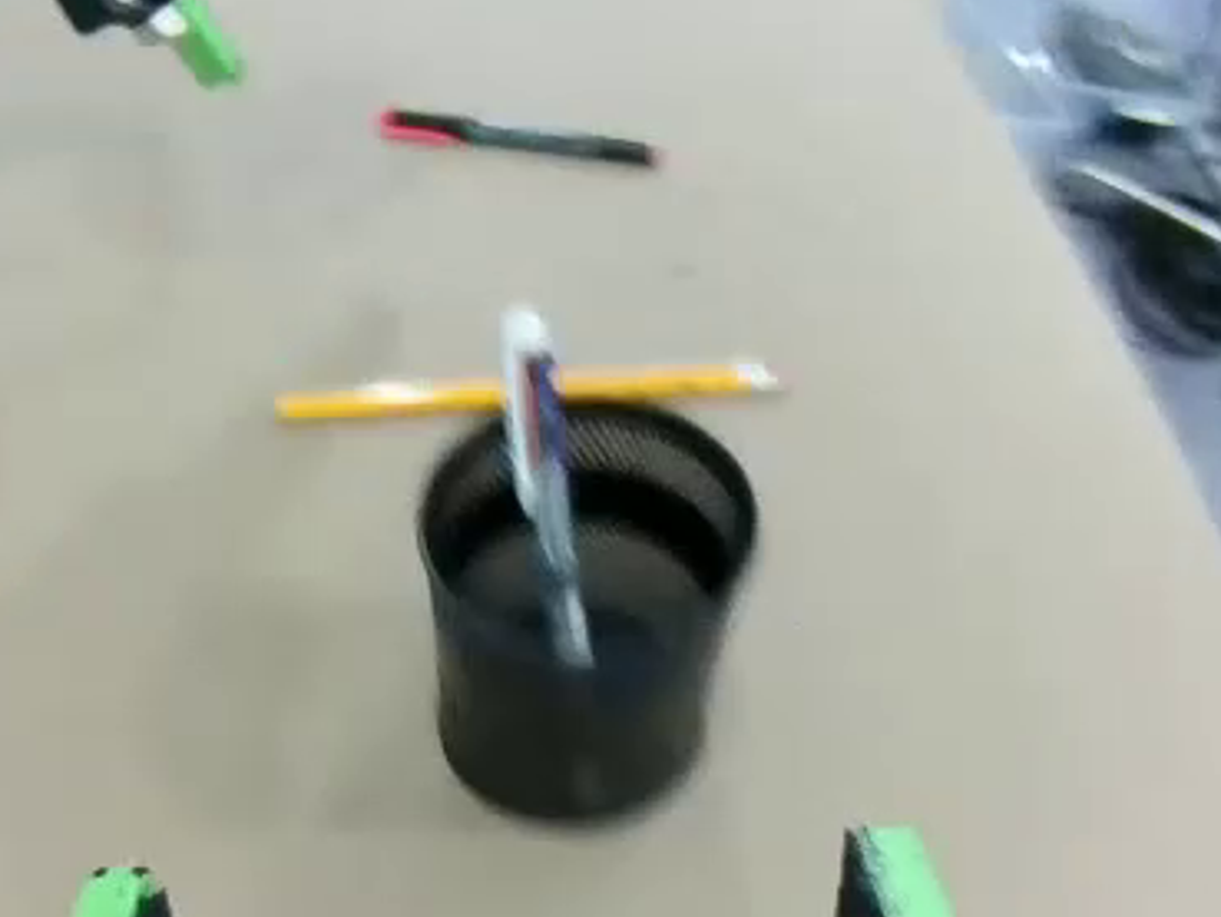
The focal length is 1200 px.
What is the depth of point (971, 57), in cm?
187.3
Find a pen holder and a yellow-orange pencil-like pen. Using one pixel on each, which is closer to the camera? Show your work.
Pen holder: pixel (557, 739), depth ≈ 30.3 cm
Yellow-orange pencil-like pen: pixel (719, 379), depth ≈ 43.4 cm
Compare the depths: 30.3 < 43.4
Closer: pen holder
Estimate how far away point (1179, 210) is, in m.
1.633
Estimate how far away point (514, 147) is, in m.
0.523
